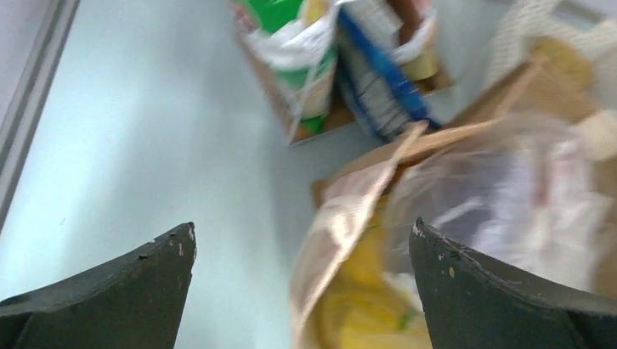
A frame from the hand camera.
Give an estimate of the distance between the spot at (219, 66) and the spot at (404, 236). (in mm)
Roughly 382mm
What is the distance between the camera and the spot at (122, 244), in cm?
Roughly 40.4cm
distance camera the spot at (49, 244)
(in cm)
Roughly 39.0cm
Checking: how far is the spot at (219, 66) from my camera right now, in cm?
Roughly 51.6cm
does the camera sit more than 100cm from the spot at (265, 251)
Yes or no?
No
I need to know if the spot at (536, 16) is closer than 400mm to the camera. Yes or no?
No
